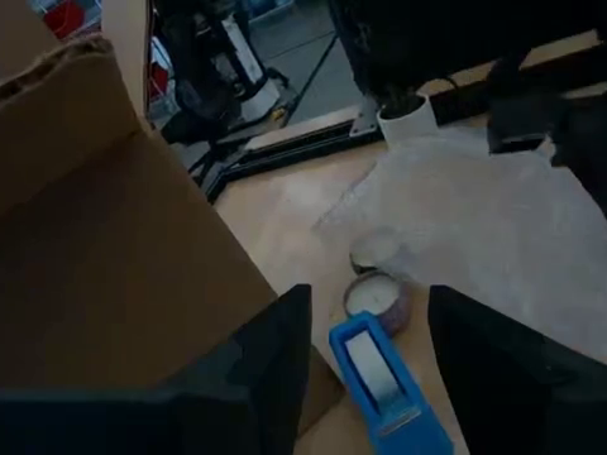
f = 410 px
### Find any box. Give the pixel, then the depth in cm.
52,253, 21.0 cm

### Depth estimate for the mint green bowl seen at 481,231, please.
Not in the image.

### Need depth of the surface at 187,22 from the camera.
266.8 cm.

